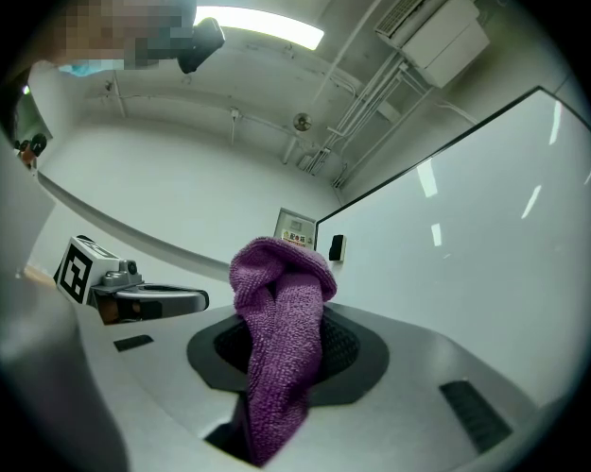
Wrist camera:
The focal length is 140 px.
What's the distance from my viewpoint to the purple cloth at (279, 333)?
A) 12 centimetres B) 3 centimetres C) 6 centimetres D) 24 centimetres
C
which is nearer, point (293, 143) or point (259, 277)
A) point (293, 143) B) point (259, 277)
B
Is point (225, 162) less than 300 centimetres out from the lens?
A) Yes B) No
A
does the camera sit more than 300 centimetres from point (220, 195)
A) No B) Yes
A
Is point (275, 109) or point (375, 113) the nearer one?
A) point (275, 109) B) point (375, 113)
B
